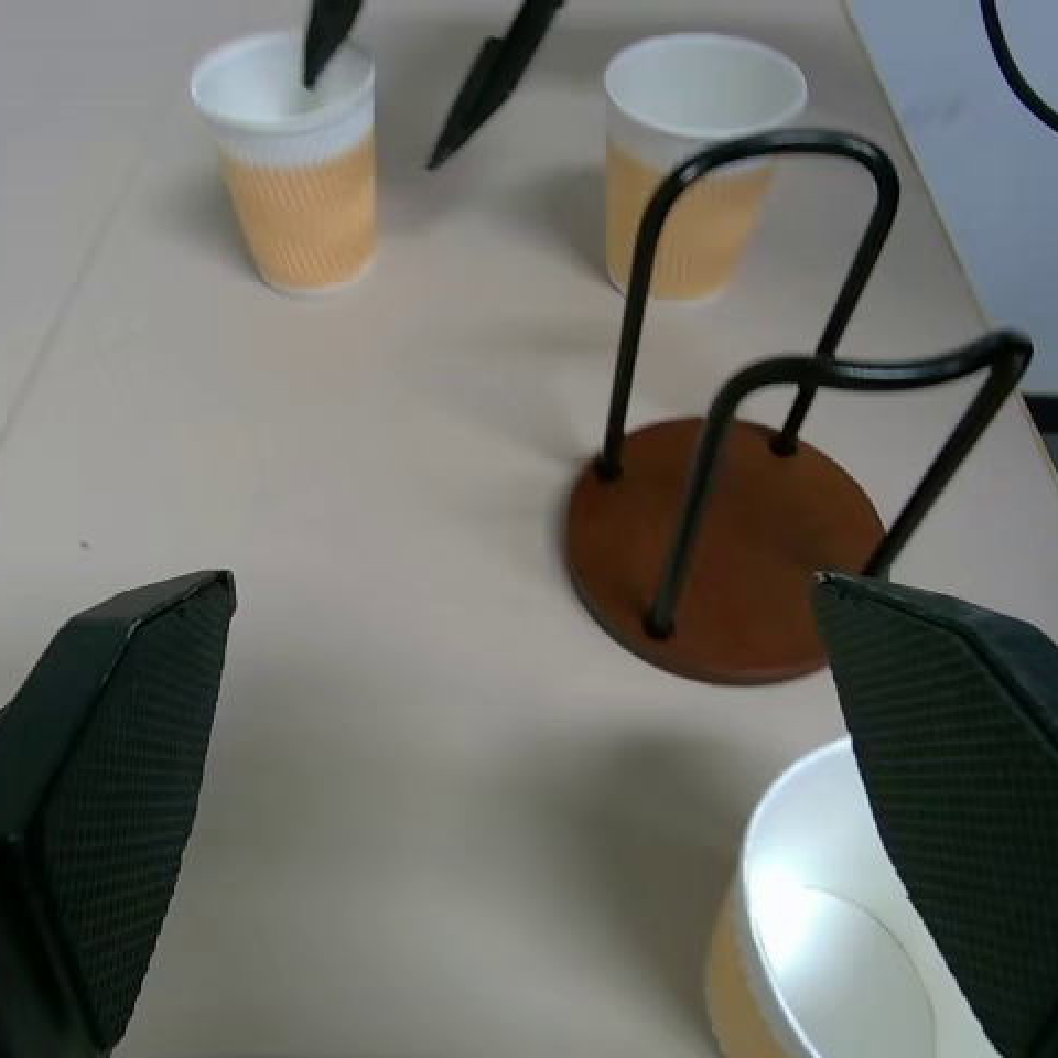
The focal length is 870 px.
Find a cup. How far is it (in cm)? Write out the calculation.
Position in the image: (294, 144)
Endpoints: (220, 164), (372, 161)
Size in pixels = sqrt((372 - 220)**2 + (164 - 161)**2) = 152 px
Real size ~ 5.9 cm
Depth = focal length * real size / size in pixels = 870 * 5.9 / 152 = 33.8 cm
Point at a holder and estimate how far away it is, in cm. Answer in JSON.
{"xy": [790, 516], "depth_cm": 29.0}
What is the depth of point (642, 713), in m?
0.264
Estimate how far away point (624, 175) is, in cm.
32.7
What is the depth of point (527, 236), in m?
0.395
